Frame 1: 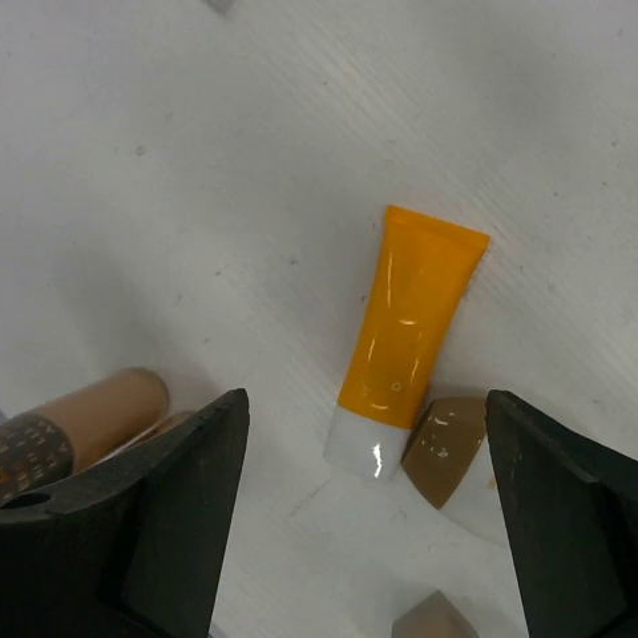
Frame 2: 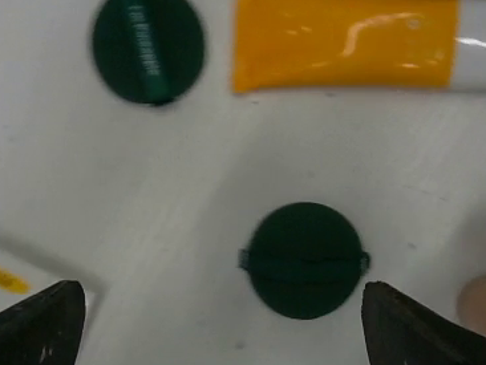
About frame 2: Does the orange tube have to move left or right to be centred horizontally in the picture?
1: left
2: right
1: left
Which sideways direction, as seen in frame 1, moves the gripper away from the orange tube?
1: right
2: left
2: left
